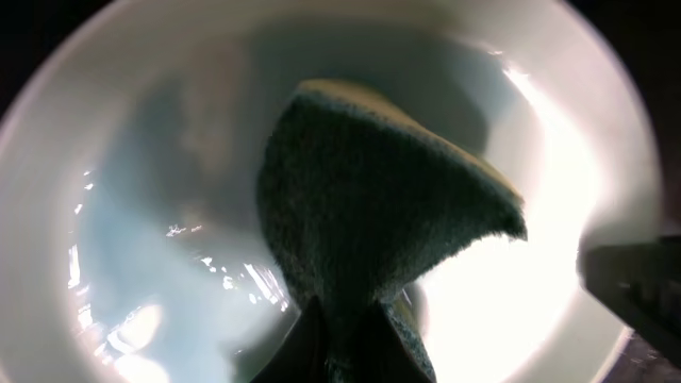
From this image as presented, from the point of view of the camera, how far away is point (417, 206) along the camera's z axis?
0.090 m

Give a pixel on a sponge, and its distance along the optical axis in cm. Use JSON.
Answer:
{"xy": [374, 202], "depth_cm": 8.8}

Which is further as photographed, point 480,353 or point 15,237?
point 480,353

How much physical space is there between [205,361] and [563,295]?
12.7 centimetres

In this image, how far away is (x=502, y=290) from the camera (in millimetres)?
121

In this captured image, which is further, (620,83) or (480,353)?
(480,353)

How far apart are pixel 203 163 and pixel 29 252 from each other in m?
0.051

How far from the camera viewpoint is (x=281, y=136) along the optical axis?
0.299 feet

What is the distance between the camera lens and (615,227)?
11.7 centimetres

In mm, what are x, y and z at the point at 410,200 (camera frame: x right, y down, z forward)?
(17, 2, 89)

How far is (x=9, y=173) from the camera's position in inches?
3.23

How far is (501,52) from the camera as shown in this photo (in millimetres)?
95

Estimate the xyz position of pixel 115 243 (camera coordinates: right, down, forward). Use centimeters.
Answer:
(-6.3, 1.4, 9.5)

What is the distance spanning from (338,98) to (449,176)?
0.035 m

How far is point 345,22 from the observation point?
0.290 feet

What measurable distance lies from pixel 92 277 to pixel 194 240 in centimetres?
3.0

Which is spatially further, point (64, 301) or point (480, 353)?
point (480, 353)

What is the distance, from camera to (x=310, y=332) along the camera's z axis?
7.0 centimetres
